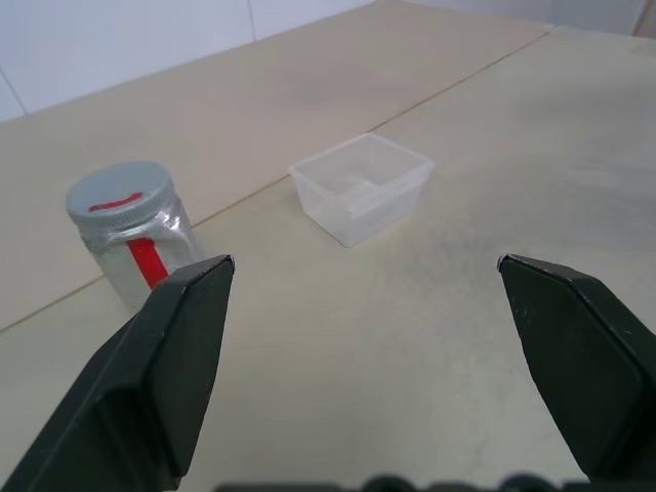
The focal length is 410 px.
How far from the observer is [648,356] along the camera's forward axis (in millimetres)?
61

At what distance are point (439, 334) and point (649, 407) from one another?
18.5 cm

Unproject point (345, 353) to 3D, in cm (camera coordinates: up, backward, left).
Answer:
(-6.1, -23.5, -1.0)

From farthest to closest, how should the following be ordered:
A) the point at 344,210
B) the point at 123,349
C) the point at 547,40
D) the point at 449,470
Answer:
the point at 547,40
the point at 344,210
the point at 449,470
the point at 123,349

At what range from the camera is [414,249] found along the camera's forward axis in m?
0.298

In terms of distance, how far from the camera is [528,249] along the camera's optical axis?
290mm

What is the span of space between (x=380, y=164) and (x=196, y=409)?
302mm

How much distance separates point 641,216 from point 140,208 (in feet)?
1.163

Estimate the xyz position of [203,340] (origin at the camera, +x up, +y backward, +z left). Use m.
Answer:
(-0.018, -0.079, 0.024)

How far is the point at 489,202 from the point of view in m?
0.333

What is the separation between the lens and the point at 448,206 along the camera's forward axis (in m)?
0.333

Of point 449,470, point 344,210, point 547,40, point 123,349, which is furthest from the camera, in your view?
point 547,40

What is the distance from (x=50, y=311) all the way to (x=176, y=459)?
26.4 centimetres

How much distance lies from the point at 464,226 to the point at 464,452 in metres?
0.173

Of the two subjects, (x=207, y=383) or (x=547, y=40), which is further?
(x=547, y=40)

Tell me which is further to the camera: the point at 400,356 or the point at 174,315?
the point at 400,356

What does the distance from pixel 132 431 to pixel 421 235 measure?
0.271 meters

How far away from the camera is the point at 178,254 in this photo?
216mm

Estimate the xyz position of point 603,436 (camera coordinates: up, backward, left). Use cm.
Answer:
(-3.1, -6.6, -4.6)

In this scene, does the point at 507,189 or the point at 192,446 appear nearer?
the point at 192,446

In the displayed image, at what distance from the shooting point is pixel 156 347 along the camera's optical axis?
62 millimetres

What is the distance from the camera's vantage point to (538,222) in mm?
309

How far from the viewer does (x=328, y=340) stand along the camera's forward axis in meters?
0.242
